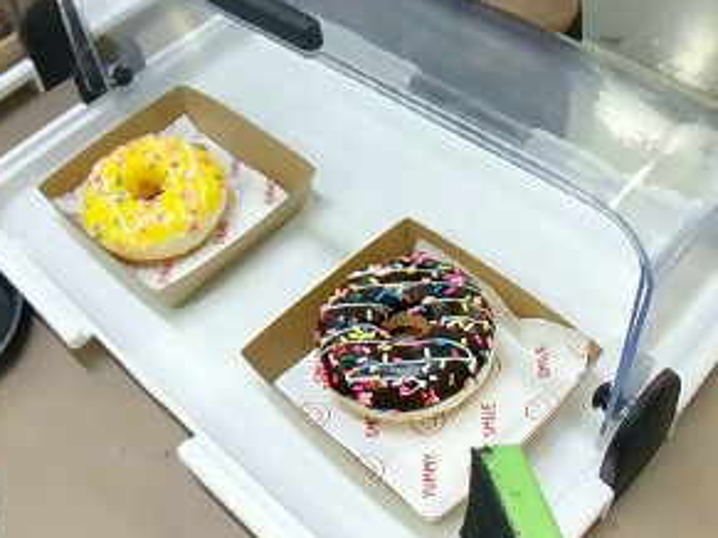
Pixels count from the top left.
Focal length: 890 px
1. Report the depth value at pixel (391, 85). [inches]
14.5 in
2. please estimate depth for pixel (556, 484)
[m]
0.408 m
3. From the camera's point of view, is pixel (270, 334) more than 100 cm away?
no
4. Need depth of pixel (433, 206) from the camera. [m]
0.558 m
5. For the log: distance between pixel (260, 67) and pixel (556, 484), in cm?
39.9 cm
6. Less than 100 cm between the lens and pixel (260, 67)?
yes
